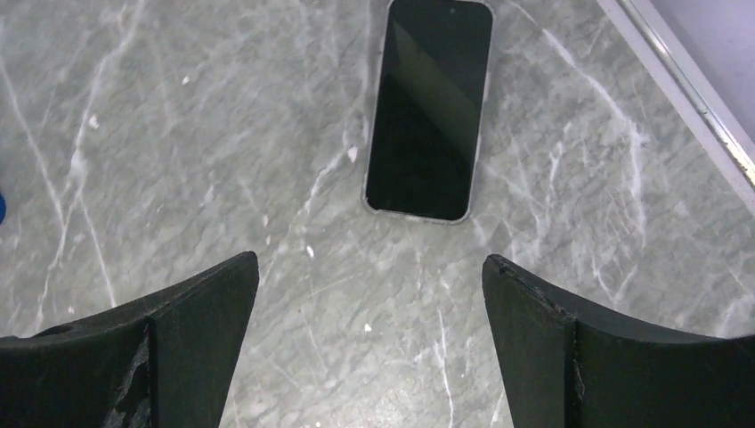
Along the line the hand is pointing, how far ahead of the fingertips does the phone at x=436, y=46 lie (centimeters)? 16.8cm
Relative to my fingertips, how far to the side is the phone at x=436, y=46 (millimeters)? right 40mm
